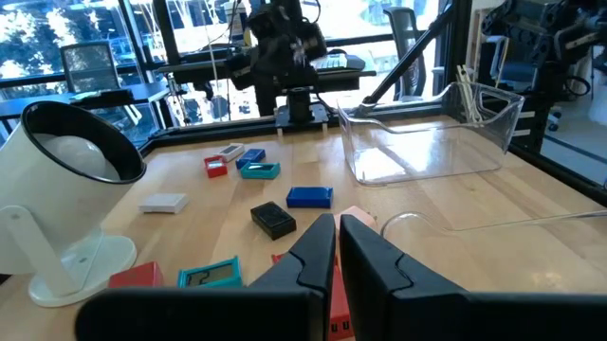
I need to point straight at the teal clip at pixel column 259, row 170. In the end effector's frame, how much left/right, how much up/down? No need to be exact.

left: 10 centimeters; down: 13 centimeters

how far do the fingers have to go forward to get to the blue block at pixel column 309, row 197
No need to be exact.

about 30 centimeters

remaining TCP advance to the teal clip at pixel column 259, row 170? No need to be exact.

about 42 centimeters

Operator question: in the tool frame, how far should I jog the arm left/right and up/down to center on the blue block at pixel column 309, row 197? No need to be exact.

left: 1 centimeter, down: 12 centimeters

